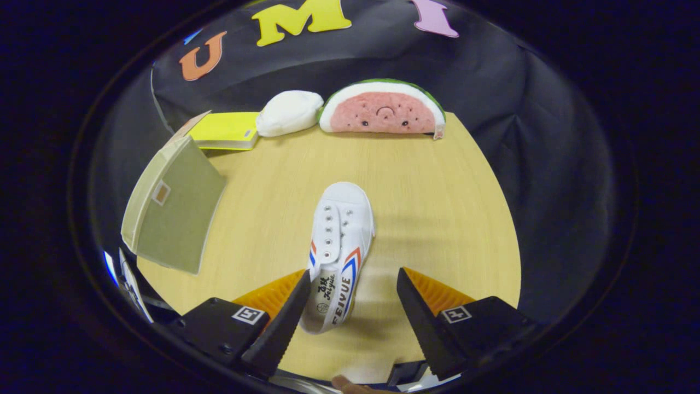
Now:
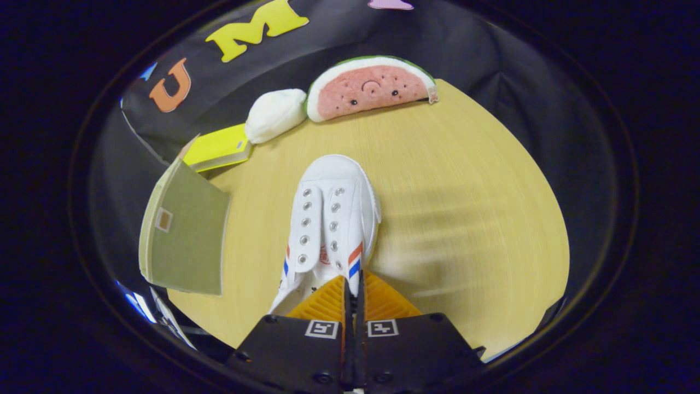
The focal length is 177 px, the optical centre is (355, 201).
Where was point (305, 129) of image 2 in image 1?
[312, 135]
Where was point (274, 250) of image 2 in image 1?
[262, 242]
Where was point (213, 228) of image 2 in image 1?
[204, 209]
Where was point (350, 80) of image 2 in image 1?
[369, 102]
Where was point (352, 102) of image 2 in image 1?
[364, 122]
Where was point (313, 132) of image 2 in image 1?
[319, 140]
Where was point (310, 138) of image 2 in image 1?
[315, 145]
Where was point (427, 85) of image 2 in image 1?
[437, 122]
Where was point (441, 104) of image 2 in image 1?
[443, 141]
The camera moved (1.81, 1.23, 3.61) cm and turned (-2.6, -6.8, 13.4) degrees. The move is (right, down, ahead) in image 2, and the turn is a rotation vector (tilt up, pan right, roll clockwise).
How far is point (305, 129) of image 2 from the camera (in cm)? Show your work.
Match in image 1: (312, 135)
Lens distortion: too large to triangulate
Depth ≈ 39.4 cm
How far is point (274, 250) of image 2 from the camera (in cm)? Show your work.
Match in image 1: (262, 242)
Lens distortion: too large to triangulate
Depth ≈ 23.4 cm
